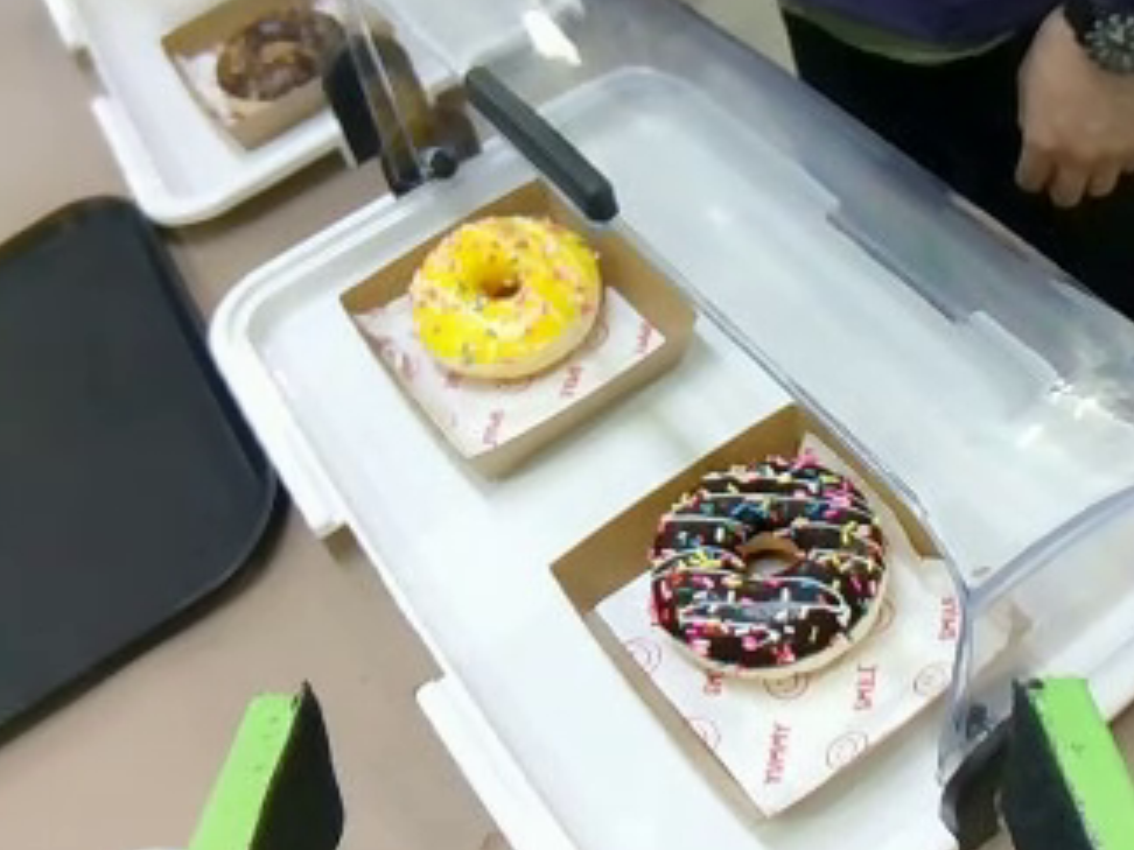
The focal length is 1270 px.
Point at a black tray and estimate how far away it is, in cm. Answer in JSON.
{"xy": [43, 480], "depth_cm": 60.5}
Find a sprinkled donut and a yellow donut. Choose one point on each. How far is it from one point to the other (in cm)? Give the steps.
Sprinkled donut: at (768, 564), depth ≈ 48.6 cm
Yellow donut: at (505, 295), depth ≈ 62.8 cm
Gap in the image plane ≈ 16.8 cm
Depth gap = 62.8 - 48.6 = 14.2 cm
Total distance = √(gap in the image plane² + depth gap²) = √(16.8² + 14.2²) = 22.0 cm
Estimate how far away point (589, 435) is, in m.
0.583
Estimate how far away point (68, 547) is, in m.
0.575
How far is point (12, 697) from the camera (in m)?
0.518
